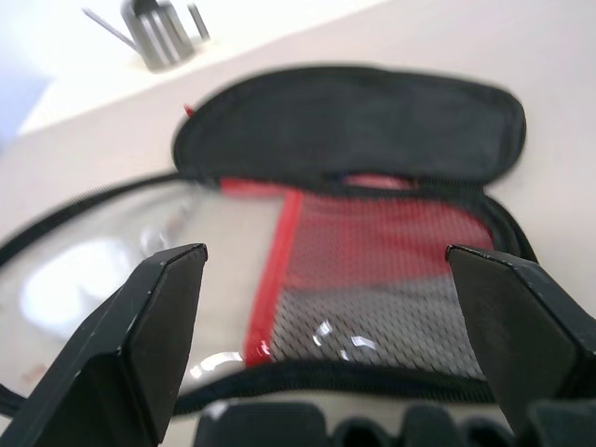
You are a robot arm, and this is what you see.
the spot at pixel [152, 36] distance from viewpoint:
576 millimetres.
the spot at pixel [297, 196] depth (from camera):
250 millimetres.
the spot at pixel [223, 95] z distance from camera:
419 millimetres.
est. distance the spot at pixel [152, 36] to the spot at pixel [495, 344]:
655 millimetres.
